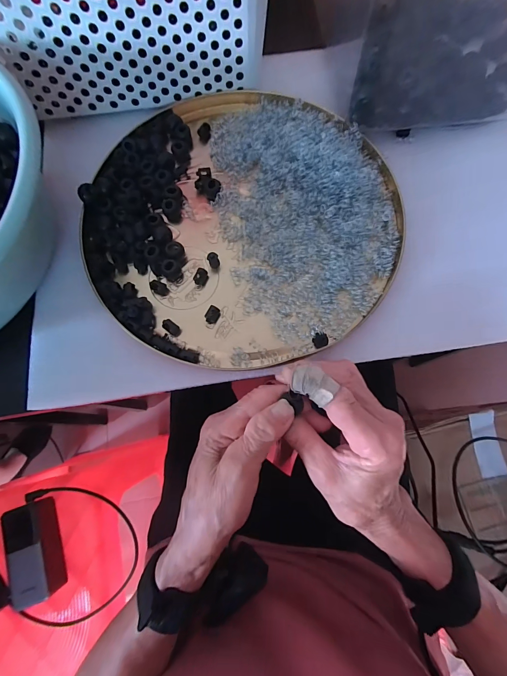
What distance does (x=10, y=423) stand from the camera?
838 mm

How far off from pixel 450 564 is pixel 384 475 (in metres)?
0.100

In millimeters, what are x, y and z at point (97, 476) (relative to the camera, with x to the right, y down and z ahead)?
(-276, 245, 556)

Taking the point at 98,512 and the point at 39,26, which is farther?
the point at 98,512

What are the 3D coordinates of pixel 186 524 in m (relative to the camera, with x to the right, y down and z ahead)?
(-0.045, 0.126, 0.212)

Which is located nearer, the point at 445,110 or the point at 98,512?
the point at 445,110

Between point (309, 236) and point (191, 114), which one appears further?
point (191, 114)

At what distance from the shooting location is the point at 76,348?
0.316 metres

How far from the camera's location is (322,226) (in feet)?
0.951

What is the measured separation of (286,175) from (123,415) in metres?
0.867

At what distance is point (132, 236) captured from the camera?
0.954 ft

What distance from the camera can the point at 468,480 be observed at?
1.623 ft

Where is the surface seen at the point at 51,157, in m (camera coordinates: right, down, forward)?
(-0.218, -0.195, 0.339)

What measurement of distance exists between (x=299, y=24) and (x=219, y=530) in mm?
584

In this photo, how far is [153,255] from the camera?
287 millimetres

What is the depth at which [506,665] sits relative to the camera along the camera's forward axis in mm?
223

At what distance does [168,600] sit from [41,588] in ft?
1.135

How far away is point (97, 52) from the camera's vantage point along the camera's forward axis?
0.287 m

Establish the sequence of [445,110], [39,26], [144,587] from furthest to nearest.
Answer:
[445,110], [39,26], [144,587]

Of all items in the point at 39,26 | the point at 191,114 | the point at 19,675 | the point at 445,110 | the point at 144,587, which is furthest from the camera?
the point at 19,675

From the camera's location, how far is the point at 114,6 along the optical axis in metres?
0.256

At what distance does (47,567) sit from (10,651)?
0.129m

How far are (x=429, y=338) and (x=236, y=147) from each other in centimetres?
26.1
